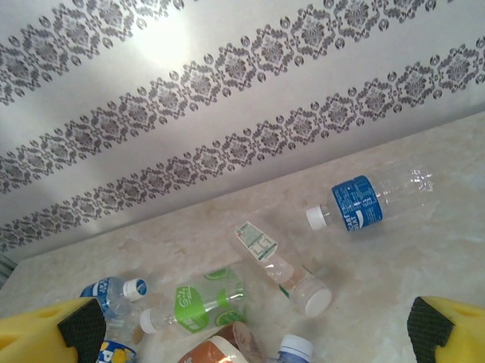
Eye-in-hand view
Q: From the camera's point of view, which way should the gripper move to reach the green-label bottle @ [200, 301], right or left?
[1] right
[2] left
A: 2
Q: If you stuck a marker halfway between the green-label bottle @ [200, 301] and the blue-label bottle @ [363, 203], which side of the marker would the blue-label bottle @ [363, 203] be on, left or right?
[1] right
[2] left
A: 1
